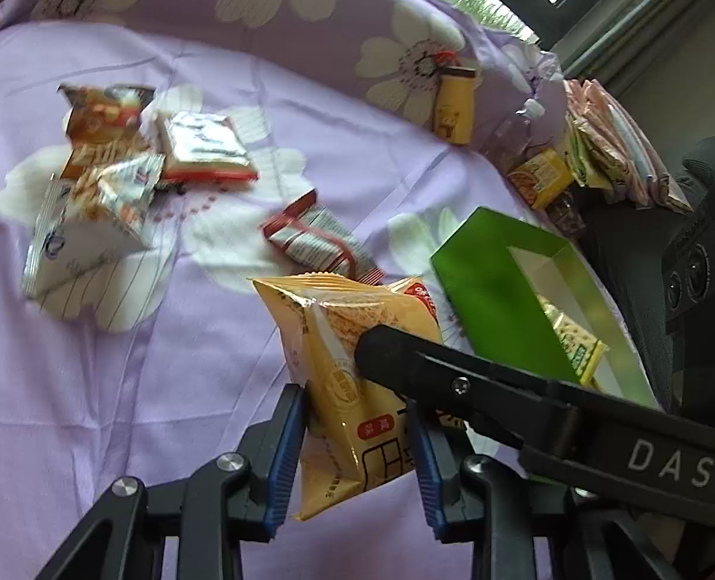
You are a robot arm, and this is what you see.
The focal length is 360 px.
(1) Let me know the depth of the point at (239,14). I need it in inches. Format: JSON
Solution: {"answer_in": 15.1}
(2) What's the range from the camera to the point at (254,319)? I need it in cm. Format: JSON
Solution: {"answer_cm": 19.8}
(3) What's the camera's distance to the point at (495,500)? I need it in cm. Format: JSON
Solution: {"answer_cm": 6.1}
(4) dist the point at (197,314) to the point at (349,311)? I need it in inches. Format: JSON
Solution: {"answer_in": 4.2}
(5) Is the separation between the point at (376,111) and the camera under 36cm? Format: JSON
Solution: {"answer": false}
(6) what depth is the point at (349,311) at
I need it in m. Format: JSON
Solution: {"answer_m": 0.116}
